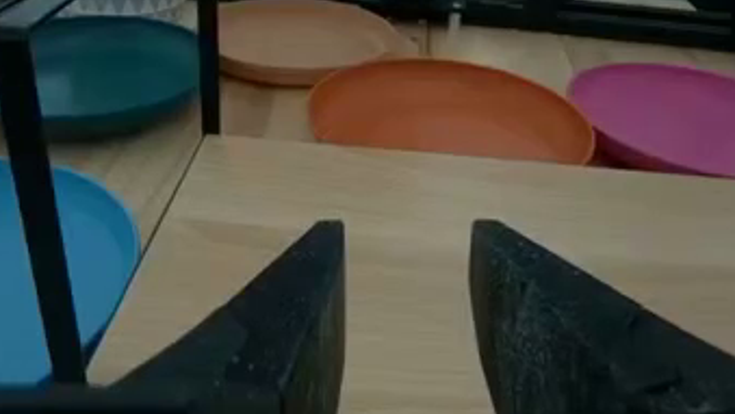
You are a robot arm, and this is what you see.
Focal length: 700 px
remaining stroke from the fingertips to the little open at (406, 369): 5 in.
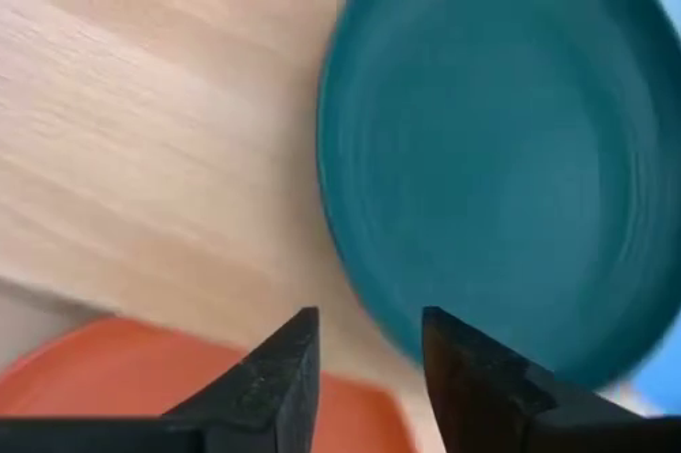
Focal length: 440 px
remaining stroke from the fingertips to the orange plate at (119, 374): 2 in.
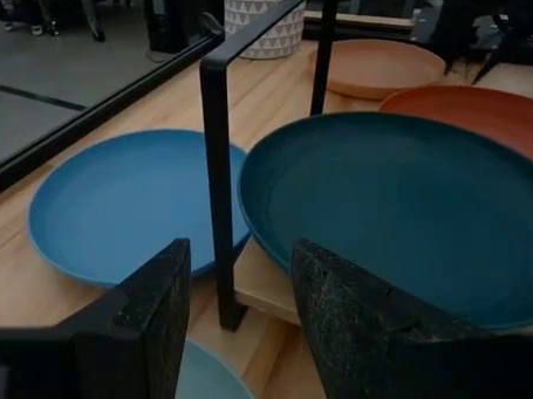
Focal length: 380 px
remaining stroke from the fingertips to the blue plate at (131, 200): 9 in.
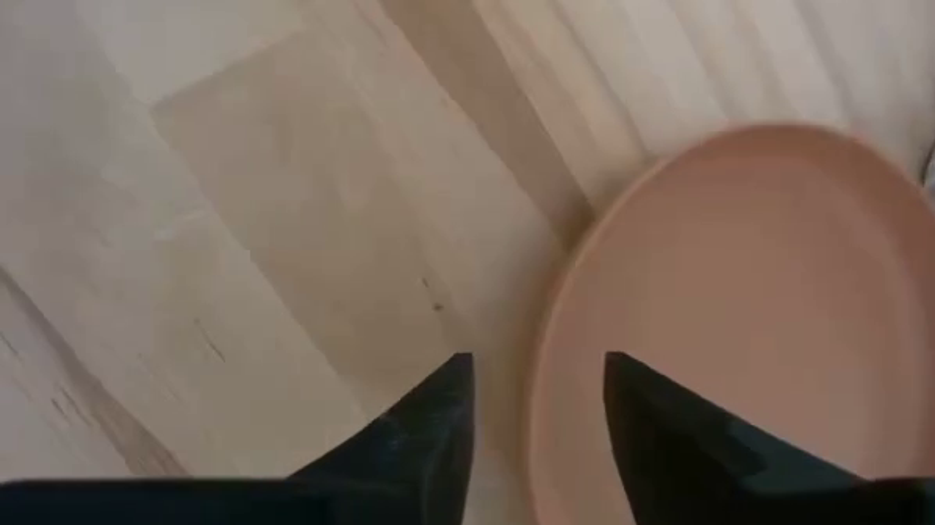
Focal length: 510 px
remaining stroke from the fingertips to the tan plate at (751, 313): 3 in.
